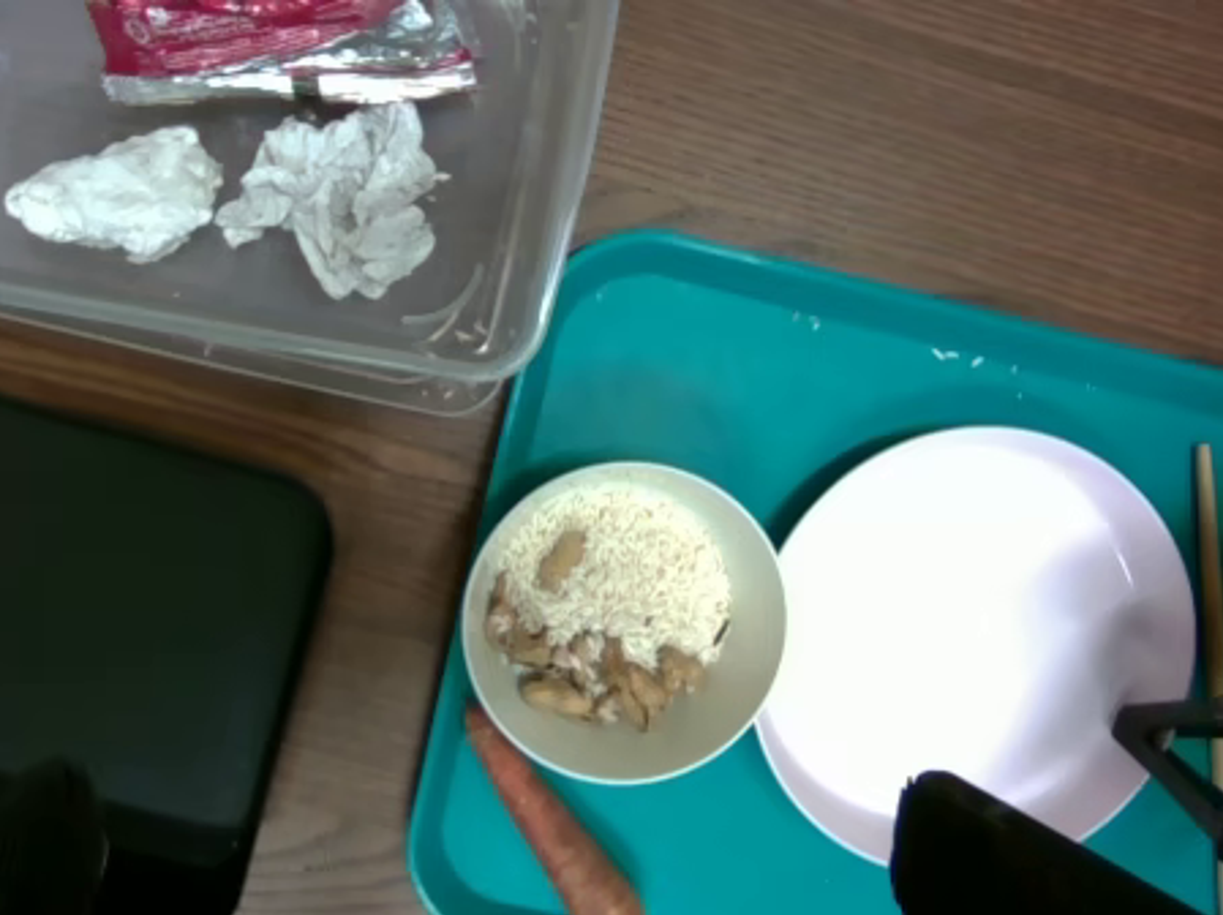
Input: Tell me the distance between the camera and the bowl at pixel (x=603, y=752). No need to be exact. Say it as you would aloud.
Output: Thirty-four centimetres.
Input: Which one is deeper in the image, the teal tray or the red-and-silver wrapper?
Output: The teal tray.
Input: How far is the teal tray at pixel (x=736, y=366) from the red-and-silver wrapper at pixel (x=363, y=53)? No need to be exact. Say it as you would aloud.
Output: Eighteen centimetres.
Input: how wide the bowl at pixel (x=603, y=752) is? No need to be exact. Say it as you would aloud.
Output: Twelve centimetres.
